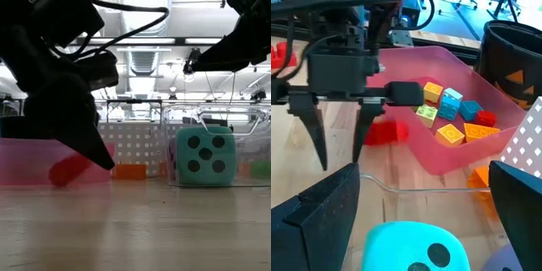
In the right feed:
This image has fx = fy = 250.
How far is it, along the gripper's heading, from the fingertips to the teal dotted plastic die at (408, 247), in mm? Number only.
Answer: 44
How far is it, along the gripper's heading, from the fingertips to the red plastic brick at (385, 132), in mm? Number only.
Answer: 242
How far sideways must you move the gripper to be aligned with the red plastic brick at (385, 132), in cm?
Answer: left 4.2
